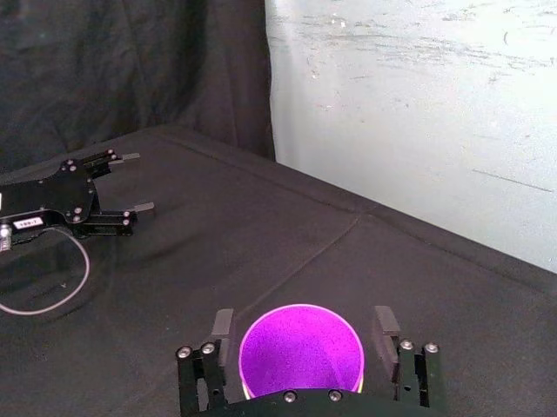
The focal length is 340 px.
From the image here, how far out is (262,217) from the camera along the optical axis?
46.1 centimetres

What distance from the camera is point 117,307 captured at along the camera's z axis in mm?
347

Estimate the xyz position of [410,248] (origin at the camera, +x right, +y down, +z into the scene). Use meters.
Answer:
(0.146, 0.039, 0.388)

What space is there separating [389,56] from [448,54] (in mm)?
112

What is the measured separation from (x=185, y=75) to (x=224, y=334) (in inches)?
29.23

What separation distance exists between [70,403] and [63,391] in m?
0.015

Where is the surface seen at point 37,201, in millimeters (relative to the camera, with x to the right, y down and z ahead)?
(-226, -11, 315)

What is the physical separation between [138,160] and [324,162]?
1.500ft

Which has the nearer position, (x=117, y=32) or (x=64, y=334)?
(x=64, y=334)

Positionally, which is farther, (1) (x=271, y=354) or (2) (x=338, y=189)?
(2) (x=338, y=189)

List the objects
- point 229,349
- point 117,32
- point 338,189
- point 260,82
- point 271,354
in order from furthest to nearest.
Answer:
point 260,82, point 117,32, point 338,189, point 271,354, point 229,349

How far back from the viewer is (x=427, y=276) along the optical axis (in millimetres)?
350

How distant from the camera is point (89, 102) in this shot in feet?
2.254

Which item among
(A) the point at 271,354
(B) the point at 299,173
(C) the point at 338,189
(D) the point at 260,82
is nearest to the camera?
(A) the point at 271,354

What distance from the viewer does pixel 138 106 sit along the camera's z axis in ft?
2.459

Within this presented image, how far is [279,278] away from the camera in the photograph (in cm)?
36.6

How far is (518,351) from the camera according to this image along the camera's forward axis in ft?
0.905

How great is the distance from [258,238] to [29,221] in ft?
0.767

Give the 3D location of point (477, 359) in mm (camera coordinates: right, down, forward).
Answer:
(158, 117, 274)

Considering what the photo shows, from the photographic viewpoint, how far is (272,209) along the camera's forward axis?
47.5 cm

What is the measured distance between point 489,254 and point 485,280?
41 millimetres

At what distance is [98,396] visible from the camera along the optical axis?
0.271 meters

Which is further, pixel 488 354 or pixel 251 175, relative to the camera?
pixel 251 175
